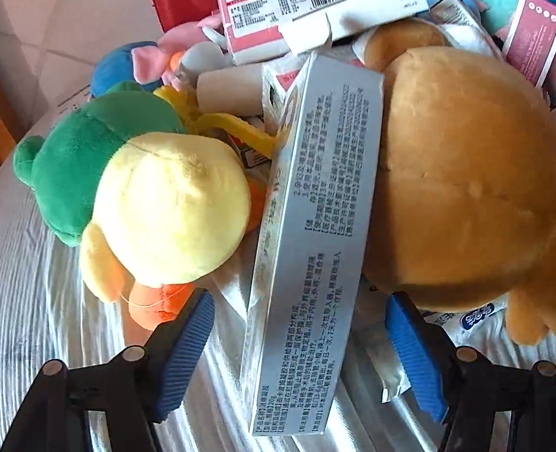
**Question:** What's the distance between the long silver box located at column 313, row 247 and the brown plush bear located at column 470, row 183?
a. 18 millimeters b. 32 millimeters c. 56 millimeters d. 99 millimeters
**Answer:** c. 56 millimeters

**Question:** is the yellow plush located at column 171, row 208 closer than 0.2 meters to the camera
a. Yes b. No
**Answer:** a. Yes

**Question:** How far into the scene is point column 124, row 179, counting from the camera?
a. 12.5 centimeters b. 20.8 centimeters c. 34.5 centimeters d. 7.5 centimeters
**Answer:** a. 12.5 centimeters

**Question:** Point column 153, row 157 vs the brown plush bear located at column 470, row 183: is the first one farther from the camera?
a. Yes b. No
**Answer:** a. Yes

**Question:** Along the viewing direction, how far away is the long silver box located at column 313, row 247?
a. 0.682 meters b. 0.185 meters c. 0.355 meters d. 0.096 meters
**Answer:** d. 0.096 meters

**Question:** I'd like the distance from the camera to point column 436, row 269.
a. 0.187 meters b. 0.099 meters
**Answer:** b. 0.099 meters

